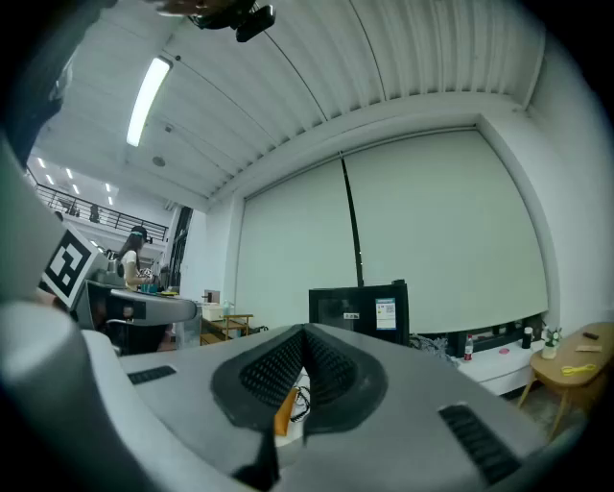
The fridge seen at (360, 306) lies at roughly 19.2 inches from the camera.
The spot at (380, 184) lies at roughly 50.2 inches from the camera.
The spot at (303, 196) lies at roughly 66.6 inches from the camera.
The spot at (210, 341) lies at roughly 50.5 inches from the camera.
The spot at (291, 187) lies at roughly 71.9 inches from the camera.
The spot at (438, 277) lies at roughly 34.8 inches from the camera.
